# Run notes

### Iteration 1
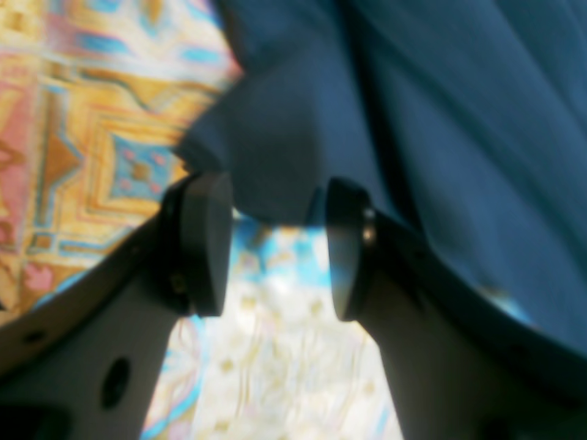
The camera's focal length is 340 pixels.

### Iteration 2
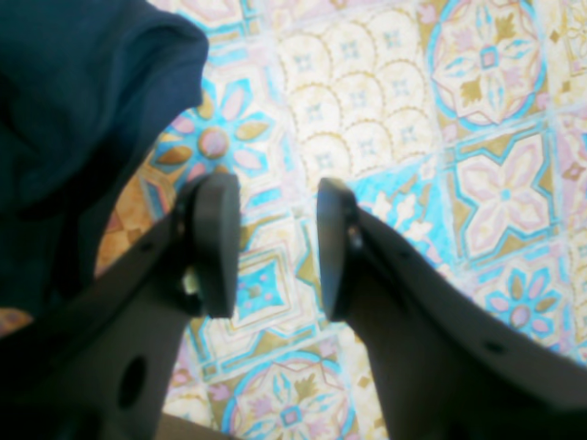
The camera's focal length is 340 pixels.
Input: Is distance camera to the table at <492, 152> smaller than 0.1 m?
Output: No.
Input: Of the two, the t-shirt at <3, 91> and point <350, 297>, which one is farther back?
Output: The t-shirt at <3, 91>.
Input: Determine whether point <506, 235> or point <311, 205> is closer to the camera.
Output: Point <311, 205>.
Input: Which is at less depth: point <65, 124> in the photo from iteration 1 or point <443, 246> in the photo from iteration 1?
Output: Point <65, 124> in the photo from iteration 1.
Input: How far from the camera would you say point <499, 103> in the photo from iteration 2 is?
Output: Approx. 0.228 m.
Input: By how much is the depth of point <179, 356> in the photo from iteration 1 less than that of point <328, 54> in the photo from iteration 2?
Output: 0.039 m.
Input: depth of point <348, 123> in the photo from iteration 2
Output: Approx. 0.203 m.
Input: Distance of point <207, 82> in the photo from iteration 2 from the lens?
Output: Approx. 0.179 m.
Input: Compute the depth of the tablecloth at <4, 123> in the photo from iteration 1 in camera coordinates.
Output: Approx. 0.130 m.
